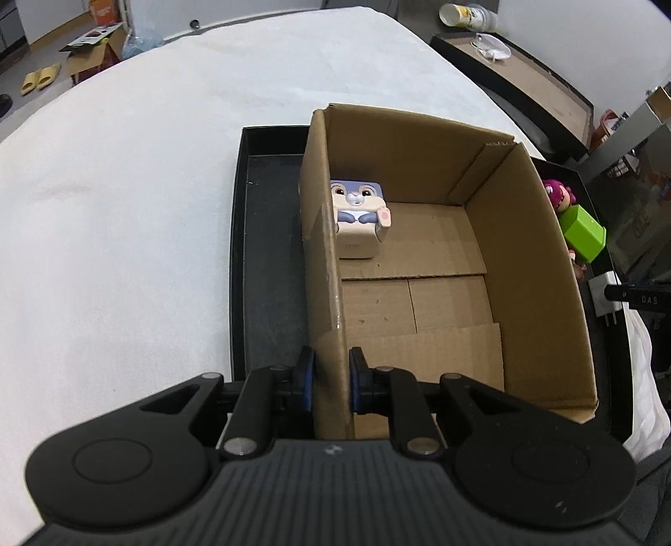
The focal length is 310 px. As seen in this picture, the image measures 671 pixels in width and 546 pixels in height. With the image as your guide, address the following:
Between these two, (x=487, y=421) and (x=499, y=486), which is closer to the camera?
(x=499, y=486)

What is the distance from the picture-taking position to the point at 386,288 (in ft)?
0.733

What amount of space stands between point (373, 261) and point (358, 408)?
0.140 metres

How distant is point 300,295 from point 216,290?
6.2 centimetres

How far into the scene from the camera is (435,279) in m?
0.232

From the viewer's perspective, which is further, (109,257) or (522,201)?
(109,257)

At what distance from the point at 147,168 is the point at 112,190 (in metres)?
0.040

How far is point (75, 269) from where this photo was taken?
201 millimetres

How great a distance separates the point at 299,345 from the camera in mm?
208

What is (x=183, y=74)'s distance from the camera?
0.298 meters

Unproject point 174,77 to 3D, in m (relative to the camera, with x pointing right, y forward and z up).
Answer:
(-0.198, 0.294, 0.253)

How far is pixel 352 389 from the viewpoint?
0.358 feet

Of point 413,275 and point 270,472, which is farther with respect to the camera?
point 413,275

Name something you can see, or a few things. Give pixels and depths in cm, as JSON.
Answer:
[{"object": "cardboard box", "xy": [524, 235], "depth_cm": 19.1}]

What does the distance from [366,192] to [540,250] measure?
126 mm

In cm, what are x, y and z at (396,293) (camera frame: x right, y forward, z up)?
(4.6, 22.4, -1.0)

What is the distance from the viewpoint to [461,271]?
0.234 meters

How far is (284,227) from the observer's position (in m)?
0.238
